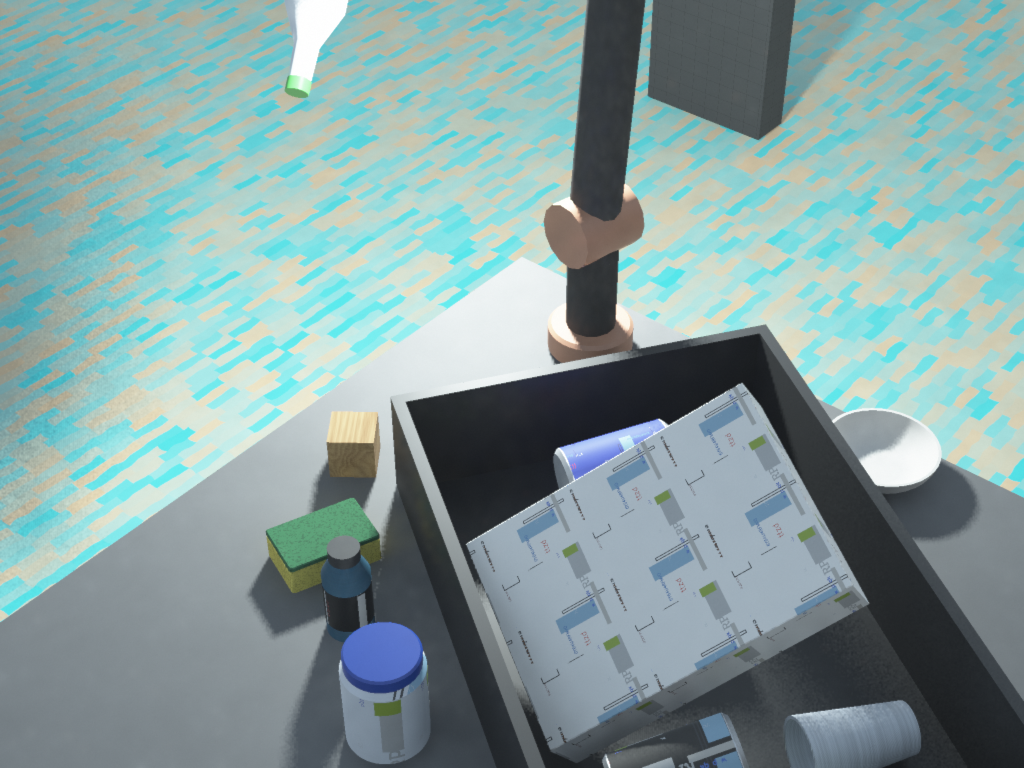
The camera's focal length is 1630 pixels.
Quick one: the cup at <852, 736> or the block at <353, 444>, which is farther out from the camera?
The block.
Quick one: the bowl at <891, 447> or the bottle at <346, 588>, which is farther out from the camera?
The bowl.
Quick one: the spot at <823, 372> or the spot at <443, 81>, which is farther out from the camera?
The spot at <443, 81>.
